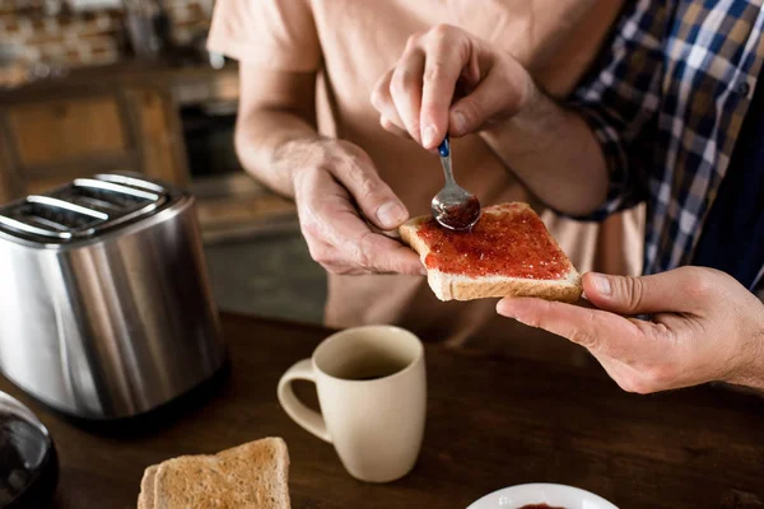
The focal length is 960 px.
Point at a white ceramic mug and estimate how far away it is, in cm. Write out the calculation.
Location: (366, 398)
Endpoints: (344, 331), (390, 480)
Span in the image = √((390 − 344)² + (480 − 331)²) = 156 px
Real span ≈ 10.1 cm
Distance from the camera = focal length × real span ÷ span in the image = 960 × 10.1 ÷ 156 = 62.2 cm
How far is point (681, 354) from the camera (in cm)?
54.0
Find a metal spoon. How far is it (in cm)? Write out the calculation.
Location: (453, 199)
Endpoints: (446, 135), (461, 230)
Span in the image = √((461 − 446)² + (230 − 135)²) = 96 px
Real span ≈ 6.5 cm
Distance from the camera = focal length × real span ÷ span in the image = 960 × 6.5 ÷ 96 = 65.0 cm
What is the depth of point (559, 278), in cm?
60.9
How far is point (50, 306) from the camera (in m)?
0.657
